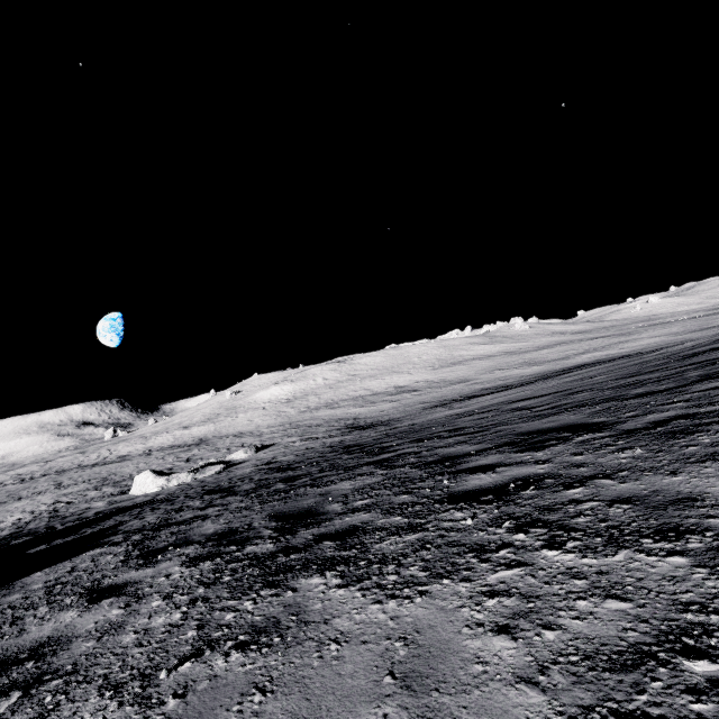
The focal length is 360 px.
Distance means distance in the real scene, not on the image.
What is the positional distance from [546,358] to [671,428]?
1879 inches

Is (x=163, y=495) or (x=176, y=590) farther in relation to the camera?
(x=163, y=495)

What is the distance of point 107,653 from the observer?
225 cm

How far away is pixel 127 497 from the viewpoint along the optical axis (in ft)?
64.6

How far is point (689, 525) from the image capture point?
196 cm

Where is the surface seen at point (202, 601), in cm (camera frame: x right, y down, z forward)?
(-116, 179, 265)

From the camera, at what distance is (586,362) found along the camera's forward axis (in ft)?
112

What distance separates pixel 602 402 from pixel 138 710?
7775 millimetres

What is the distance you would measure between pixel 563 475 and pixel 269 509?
4.03 meters

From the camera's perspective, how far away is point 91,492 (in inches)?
1013

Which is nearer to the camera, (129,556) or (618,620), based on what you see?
(618,620)

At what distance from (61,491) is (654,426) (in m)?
39.6

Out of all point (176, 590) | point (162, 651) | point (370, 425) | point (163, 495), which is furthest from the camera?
point (370, 425)

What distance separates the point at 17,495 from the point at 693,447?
1874 inches

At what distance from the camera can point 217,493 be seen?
965 centimetres

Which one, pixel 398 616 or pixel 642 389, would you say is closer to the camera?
pixel 398 616

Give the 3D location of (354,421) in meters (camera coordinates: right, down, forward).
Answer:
(-0.44, 5.41, 31.22)

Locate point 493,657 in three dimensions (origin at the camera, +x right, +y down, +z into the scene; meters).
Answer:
(0.52, 1.16, 1.40)

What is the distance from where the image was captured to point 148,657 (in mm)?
2062

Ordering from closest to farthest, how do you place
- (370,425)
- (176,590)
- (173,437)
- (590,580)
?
1. (590,580)
2. (176,590)
3. (370,425)
4. (173,437)

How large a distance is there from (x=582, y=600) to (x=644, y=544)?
0.60 metres

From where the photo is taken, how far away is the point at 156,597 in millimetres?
2998

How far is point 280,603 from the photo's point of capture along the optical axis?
2.29m
